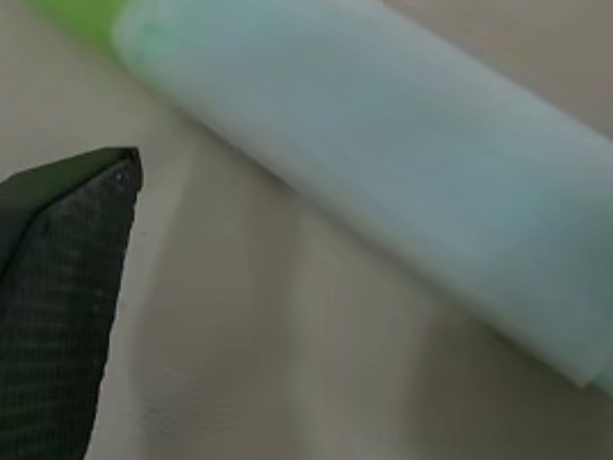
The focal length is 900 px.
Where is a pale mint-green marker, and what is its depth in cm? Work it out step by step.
Location: (406, 155)
Opposite edges: (286, 181), (396, 11)
Apparent span = √((396 − 286)² + (181 − 11)²) = 202 px
Actual span ≈ 2.5 cm
Distance from the camera = focal length × actual span ÷ apparent span = 900 × 2.5 ÷ 202 = 11.1 cm
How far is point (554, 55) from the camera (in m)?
0.121
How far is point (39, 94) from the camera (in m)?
0.121
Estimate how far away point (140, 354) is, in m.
0.108
